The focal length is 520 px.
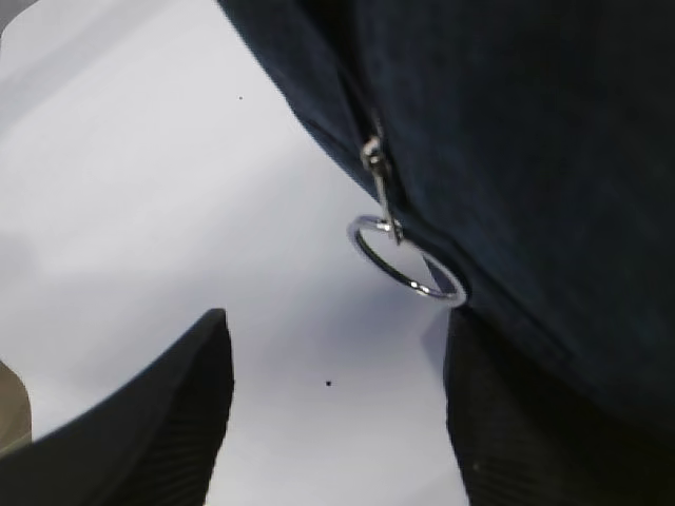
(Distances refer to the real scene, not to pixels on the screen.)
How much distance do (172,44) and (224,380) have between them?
315 millimetres

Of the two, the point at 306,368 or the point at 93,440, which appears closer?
the point at 93,440

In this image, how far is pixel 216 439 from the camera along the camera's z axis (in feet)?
0.353

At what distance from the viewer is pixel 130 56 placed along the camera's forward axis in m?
0.376

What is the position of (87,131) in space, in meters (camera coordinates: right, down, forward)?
(-0.167, -0.068, 0.344)

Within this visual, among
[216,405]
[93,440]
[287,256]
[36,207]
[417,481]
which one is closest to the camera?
[93,440]

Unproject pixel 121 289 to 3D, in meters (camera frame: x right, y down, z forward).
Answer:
(-0.107, 0.027, 0.256)

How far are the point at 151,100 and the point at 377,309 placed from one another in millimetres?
224

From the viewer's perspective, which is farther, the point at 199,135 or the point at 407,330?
the point at 199,135

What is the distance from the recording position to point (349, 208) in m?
0.230

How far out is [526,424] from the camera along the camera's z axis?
0.245 ft

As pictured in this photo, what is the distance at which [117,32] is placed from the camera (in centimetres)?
40.4

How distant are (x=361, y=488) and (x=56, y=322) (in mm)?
177

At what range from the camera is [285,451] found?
0.186 m

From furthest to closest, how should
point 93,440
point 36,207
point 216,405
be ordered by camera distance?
point 36,207
point 216,405
point 93,440

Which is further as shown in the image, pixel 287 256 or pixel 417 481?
pixel 287 256

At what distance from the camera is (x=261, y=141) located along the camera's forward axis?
0.273m

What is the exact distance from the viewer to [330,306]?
209 millimetres

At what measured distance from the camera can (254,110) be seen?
11.43 inches

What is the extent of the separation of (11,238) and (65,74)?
0.152m

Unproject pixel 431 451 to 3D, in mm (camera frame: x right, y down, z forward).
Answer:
(29, 70, 166)

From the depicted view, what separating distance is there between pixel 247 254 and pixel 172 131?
0.376ft

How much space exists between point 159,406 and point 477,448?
59mm
